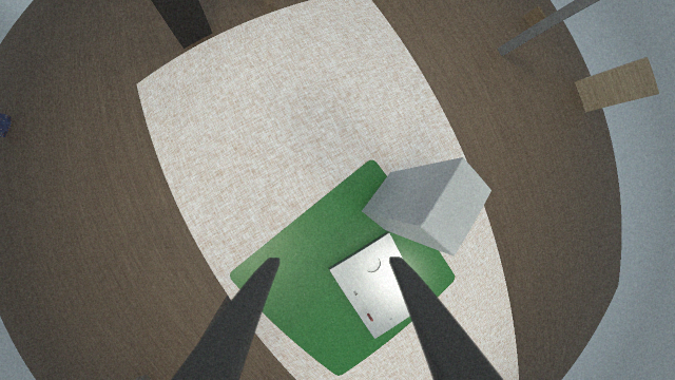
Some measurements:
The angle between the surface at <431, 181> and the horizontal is 90 deg.
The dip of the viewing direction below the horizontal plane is 80 deg.
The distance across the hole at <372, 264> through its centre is 28 millimeters.
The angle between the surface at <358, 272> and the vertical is 90 deg.
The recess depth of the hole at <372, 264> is 6 millimeters.
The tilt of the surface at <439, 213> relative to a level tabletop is 0 deg.
